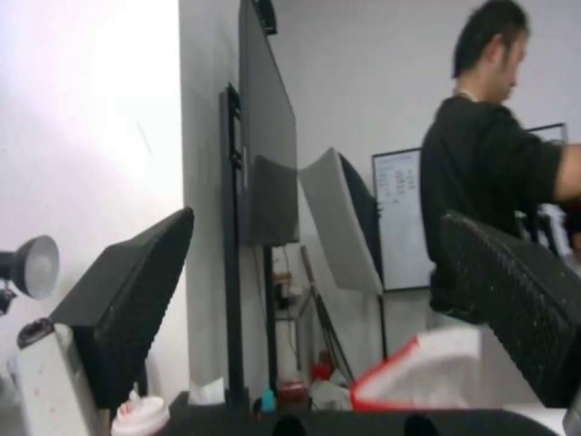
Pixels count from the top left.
Q: So which is further, the spot at pixel (123, 124) or the spot at pixel (283, 358)?
A: spot at pixel (283, 358)
Q: So which is further, the spot at pixel (55, 131) or the spot at pixel (377, 131)?
A: spot at pixel (377, 131)
Q: So which is further, the spot at pixel (270, 117) or the spot at pixel (347, 322)?
A: spot at pixel (347, 322)
Q: How far off is the spot at pixel (121, 101) from whoever took this picture, in cm?
A: 91.4
Q: Now find how far the spot at pixel (377, 131) is from the spot at pixel (121, 101). [cm]
A: 258.6
